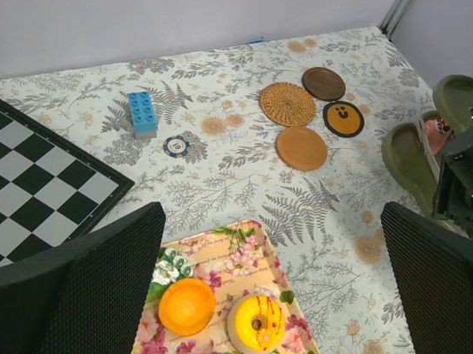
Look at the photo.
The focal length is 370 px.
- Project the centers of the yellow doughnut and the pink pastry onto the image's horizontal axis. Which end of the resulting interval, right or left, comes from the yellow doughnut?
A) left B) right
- A)
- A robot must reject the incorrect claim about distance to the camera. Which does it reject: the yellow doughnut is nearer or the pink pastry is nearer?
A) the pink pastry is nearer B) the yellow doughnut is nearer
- A)
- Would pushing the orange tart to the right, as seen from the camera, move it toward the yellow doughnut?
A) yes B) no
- A)
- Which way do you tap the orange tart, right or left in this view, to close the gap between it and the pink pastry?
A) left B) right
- B)
